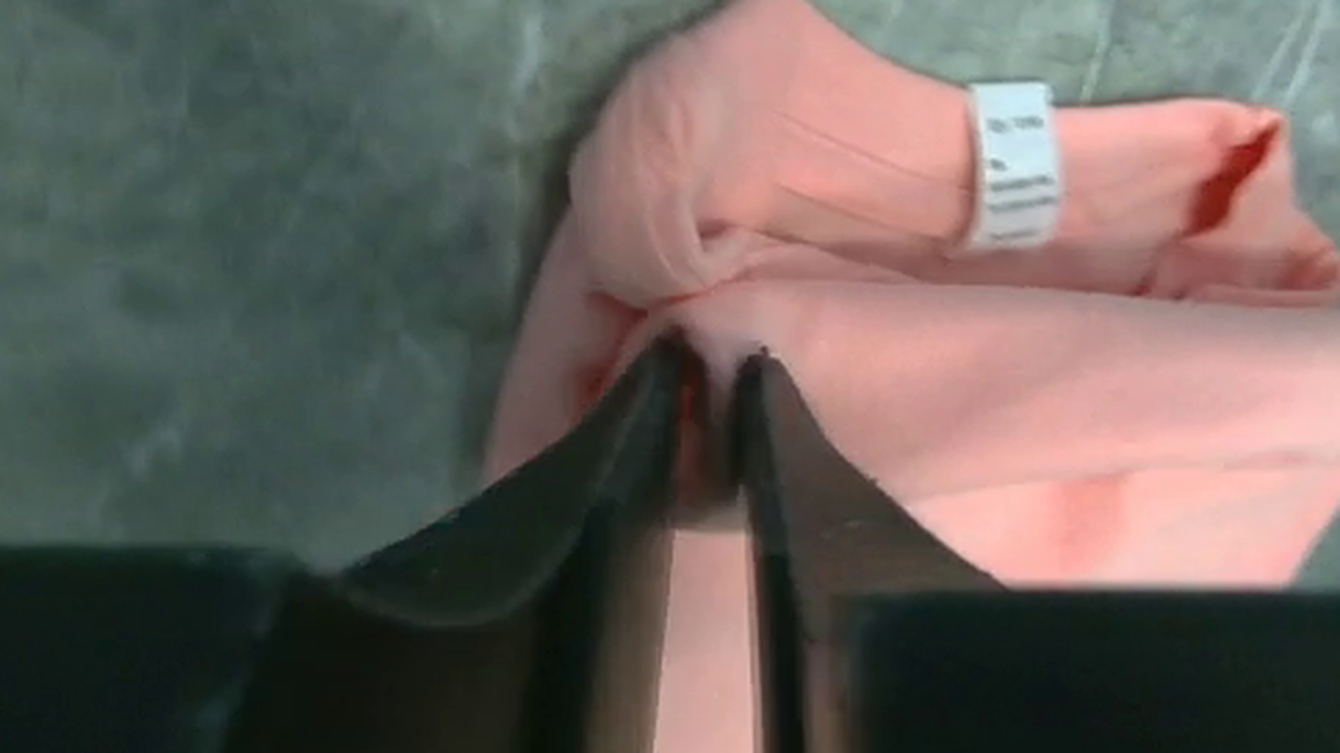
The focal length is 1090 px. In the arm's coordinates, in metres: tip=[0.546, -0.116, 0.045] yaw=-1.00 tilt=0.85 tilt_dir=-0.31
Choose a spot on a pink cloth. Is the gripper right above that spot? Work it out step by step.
Pink cloth: pixel (1136, 400)
Going straight down, the gripper lands at: (711, 376)
Gap right in the image ≈ 0.089 m
Gap up in the image ≈ -0.030 m
Image right, in the arm's axes = (cos(yaw), sin(yaw)) = (cos(-1.00), sin(-1.00)) = (0.540, -0.841)
Image up, in the arm's axes = (-sin(yaw), cos(yaw)) = (0.841, 0.540)
Move = gap right × image right + gap up × image up = 0.089 × (0.540, -0.841) + (-0.030) × (0.841, 0.540) = (0.023, -0.091) m
Target = tip + move = (0.546, -0.116) + (0.023, -0.091) = (0.569, -0.207) m
Length of the move = √(0.023² + (-0.091)²) = 0.094 m
Lined up (within 0.02 m)? 0.094 ≥ 0.02, so no
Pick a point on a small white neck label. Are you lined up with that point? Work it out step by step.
Small white neck label: pixel (1020, 192)
Going straight down, the gripper lands at: (711, 376)
Gap right in the image ≈ 0.084 m
Gap up in the image ≈ 0.005 m
Image right, in the arm's axes = (cos(yaw), sin(yaw)) = (cos(-1.00), sin(-1.00)) = (0.540, -0.841)
Image up, in the arm's axes = (-sin(yaw), cos(yaw)) = (0.841, 0.540)
Move = gap right × image right + gap up × image up = 0.084 × (0.540, -0.841) + 0.005 × (0.841, 0.540) = (0.050, -0.068) m
Target = tip + move = (0.546, -0.116) + (0.050, -0.068) = (0.596, -0.184) m
Length of the move = √(0.050² + (-0.068)²) = 0.084 m
Lined up (within 0.02 m)? 0.084 ≥ 0.02, so no
